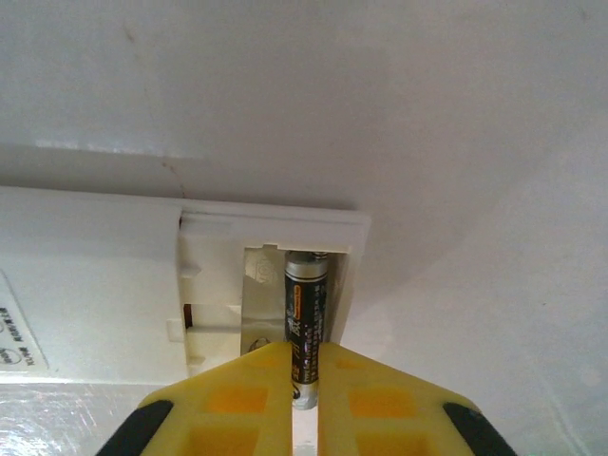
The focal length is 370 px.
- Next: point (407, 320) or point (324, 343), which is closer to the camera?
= point (324, 343)
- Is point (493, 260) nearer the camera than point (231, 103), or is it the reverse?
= point (231, 103)
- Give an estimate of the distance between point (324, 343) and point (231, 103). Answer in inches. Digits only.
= 2.3
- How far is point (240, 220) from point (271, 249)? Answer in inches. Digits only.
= 0.4
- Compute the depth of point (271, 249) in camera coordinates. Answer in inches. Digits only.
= 3.2
